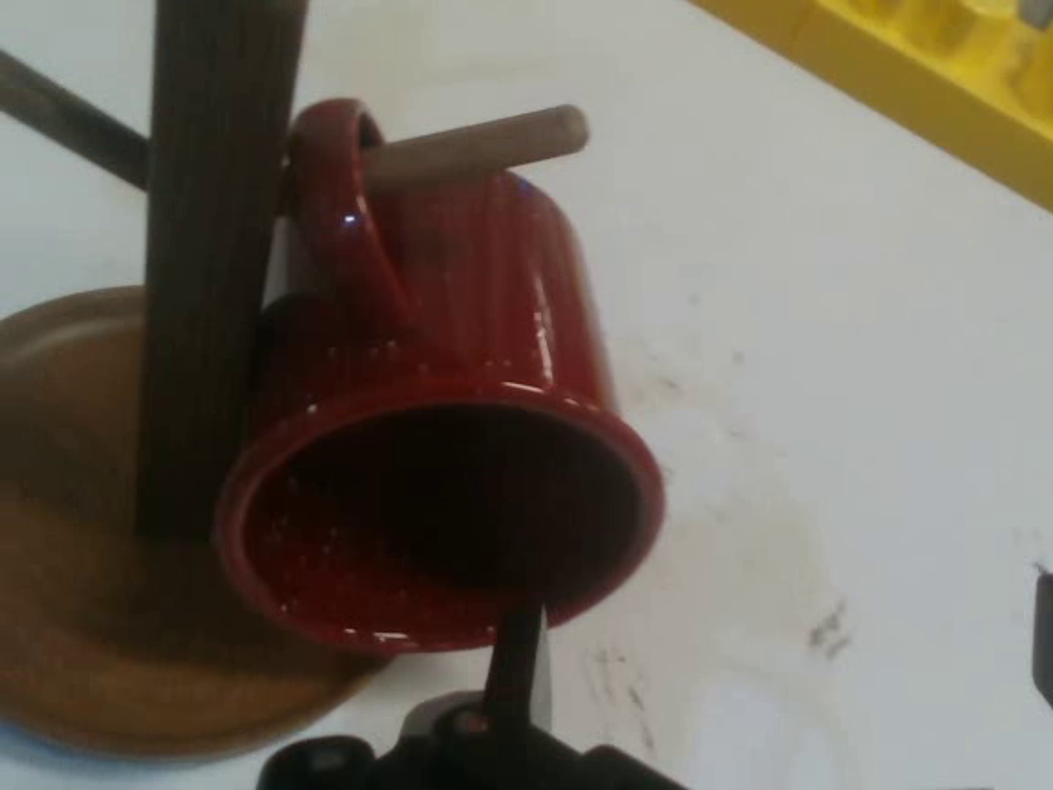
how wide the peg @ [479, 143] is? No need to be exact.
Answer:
1 cm
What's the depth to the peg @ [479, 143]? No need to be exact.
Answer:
22 cm
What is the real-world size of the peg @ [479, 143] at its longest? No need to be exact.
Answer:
5 cm
